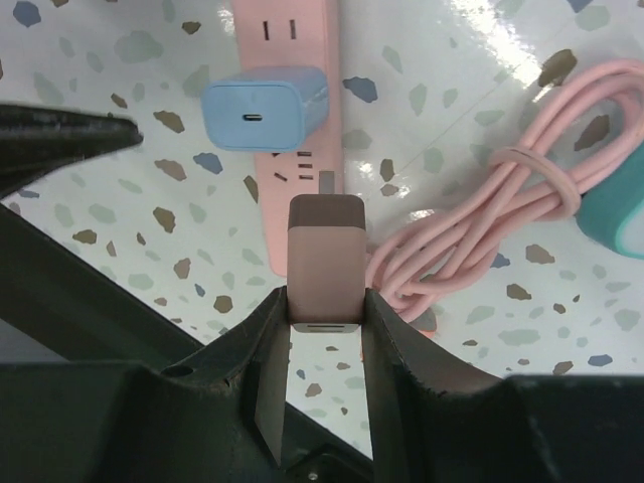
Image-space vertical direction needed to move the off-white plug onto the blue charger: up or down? up
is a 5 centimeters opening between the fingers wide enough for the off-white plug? yep
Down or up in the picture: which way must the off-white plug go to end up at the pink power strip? up
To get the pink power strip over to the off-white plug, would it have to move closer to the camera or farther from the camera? closer
